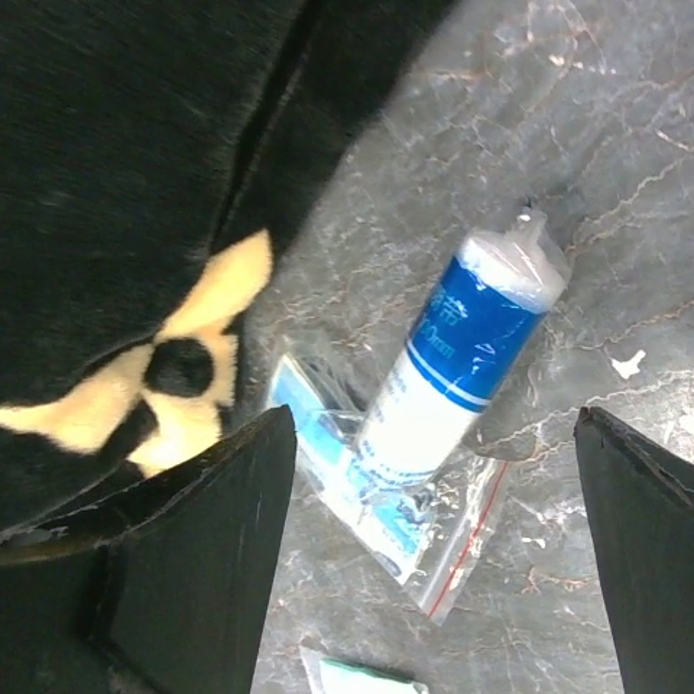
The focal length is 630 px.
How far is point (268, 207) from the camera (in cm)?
23.0
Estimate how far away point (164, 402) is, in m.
0.267
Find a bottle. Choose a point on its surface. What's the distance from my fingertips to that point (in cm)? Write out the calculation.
Where the fingertips would meet: pixel (433, 419), depth ≈ 15.0 cm
Bottle: pixel (500, 285), depth ≈ 16.6 cm
Forward = object depth - fingertip depth = 16.6 - 15.0 = 1.6 cm
Right of the fingertips ≈ 1.8 cm
Down from the fingertips ≈ -3.4 cm
Straight-line distance = √(forward² + right² + down²) = √(1.6² + 1.8² + (-3.4)²) = 4.2 cm
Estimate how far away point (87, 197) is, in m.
0.180
